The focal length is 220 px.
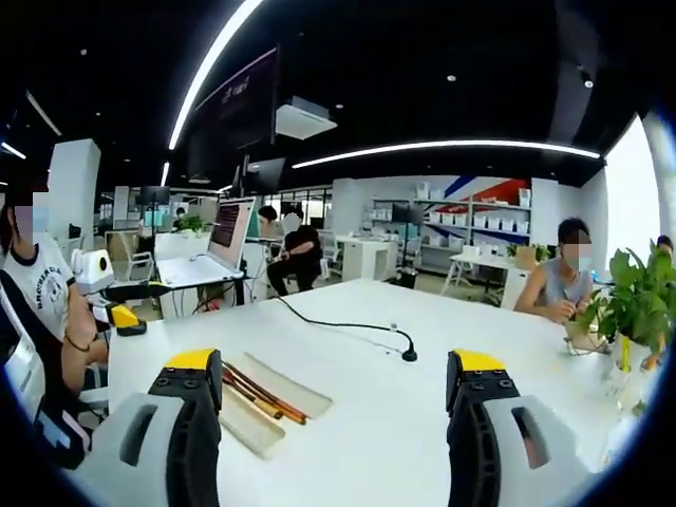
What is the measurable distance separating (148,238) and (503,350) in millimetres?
4257

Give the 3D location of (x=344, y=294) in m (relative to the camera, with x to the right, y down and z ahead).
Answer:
(0.037, 0.173, 0.926)

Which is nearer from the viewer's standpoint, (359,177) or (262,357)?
(262,357)

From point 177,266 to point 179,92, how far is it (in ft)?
9.43

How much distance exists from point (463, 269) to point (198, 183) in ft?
20.71

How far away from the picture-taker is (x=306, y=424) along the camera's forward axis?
26.0 cm

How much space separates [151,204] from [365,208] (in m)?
5.02

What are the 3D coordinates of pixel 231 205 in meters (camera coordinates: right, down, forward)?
(-0.392, -0.179, 0.759)

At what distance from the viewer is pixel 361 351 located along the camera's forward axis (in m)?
0.49

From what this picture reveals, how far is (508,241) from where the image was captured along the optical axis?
356.5cm

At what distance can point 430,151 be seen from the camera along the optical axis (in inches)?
161.12

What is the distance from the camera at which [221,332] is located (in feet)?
1.65

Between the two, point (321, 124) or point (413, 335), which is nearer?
point (413, 335)

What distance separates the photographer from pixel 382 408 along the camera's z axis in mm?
301

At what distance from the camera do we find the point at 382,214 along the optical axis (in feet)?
18.04

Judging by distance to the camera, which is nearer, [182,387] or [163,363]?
[182,387]

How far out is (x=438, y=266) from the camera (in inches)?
180.21

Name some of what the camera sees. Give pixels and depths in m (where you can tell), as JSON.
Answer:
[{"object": "case", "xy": [283, 390], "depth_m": 0.333}, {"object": "person", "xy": [566, 279]}, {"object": "small stand", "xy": [407, 354], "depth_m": 0.454}, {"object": "potted plant", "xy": [634, 301]}, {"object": "sticks", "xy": [264, 397], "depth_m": 0.304}]
